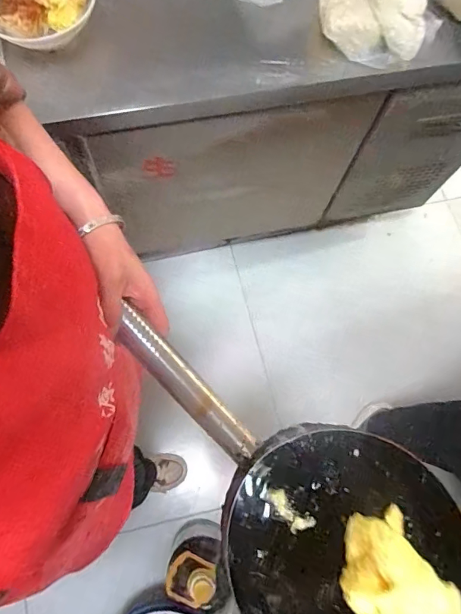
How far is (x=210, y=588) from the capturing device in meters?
0.941

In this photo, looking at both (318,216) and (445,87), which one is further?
(318,216)

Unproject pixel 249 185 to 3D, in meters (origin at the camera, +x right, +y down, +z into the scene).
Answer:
(0.045, -0.316, 1.126)

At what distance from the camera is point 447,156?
120.0 centimetres

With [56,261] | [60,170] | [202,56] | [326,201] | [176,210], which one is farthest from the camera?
[326,201]

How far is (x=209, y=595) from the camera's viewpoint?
36.85 inches

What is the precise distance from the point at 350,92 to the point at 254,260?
2.578ft

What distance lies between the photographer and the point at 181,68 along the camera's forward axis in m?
0.790

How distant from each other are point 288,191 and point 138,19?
56.4 cm

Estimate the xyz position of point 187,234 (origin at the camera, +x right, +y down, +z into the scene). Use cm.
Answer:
(-12.8, -21.4, 126.1)

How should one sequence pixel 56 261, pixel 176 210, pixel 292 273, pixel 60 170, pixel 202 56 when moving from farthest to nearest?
pixel 292 273 > pixel 176 210 > pixel 202 56 > pixel 60 170 > pixel 56 261

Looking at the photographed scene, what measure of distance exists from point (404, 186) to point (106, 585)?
1.446m

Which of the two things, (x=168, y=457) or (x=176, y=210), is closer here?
(x=176, y=210)

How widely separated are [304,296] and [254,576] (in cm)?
122.6

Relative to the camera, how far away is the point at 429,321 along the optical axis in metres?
1.581

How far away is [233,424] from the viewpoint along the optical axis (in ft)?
1.265

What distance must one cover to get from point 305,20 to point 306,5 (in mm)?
29

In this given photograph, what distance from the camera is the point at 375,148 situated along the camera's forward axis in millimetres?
1085

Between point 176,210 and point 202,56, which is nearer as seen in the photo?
point 202,56

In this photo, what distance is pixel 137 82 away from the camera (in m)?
0.759

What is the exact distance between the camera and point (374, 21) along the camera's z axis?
772 mm

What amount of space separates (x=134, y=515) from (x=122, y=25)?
4.101 ft

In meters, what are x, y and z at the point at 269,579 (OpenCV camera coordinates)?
(0.033, 0.240, 0.403)
